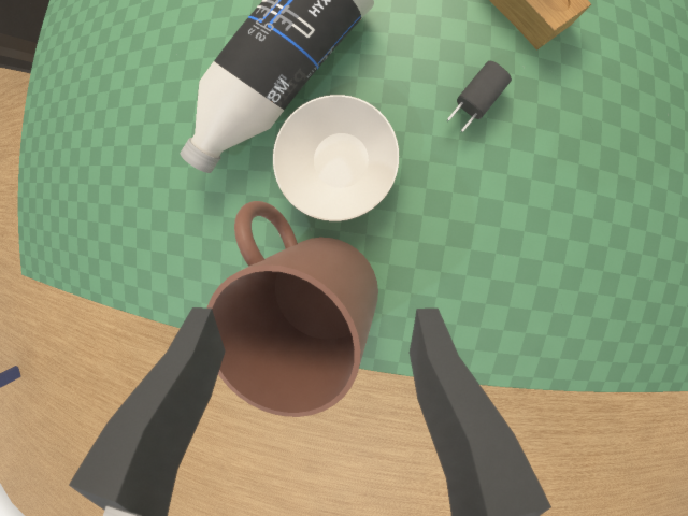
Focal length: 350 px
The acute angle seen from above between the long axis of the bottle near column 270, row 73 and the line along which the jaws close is 50 deg.
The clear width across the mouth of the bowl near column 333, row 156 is 87 mm.
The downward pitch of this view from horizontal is 76 deg.
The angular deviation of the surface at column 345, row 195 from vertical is 43 deg.
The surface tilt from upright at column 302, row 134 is 41 deg.
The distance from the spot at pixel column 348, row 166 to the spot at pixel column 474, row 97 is 107 mm.
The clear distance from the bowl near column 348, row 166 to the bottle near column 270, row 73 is 8 mm.
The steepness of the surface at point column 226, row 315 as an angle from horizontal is 90 deg.
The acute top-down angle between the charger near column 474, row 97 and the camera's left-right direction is 52 deg.
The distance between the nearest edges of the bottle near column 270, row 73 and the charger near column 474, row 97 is 92 mm.
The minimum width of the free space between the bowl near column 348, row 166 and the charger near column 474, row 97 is 43 mm.
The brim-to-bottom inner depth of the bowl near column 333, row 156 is 27 mm.
